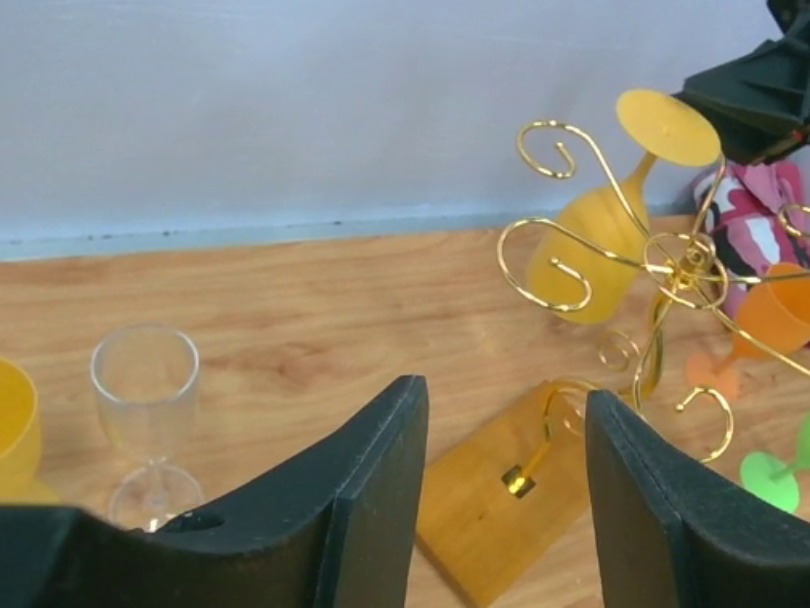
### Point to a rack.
(679, 265)

